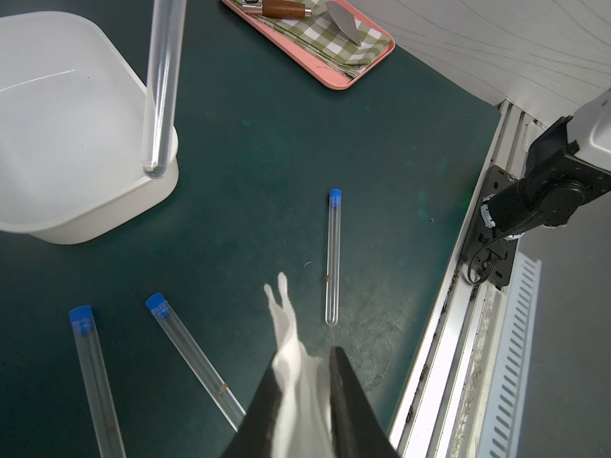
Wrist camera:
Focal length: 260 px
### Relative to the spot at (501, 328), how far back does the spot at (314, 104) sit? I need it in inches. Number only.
3.3

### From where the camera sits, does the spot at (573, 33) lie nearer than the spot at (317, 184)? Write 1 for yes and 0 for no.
0

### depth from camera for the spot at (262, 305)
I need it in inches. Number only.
11.0

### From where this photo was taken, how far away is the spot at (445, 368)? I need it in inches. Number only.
11.7

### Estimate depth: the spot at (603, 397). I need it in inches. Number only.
12.7

